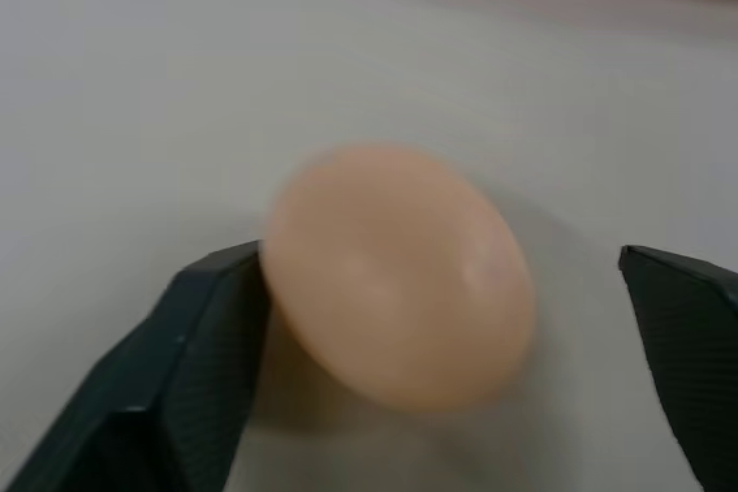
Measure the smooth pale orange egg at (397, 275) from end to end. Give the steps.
True span ~ 5.2 cm
Endpoints: (296, 174), (505, 383)
Span in pixels = sqrt((505 - 296)**2 + (383 - 174)**2) = 296 px
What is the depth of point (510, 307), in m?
0.086
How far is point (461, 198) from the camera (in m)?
0.090
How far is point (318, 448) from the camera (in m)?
0.090
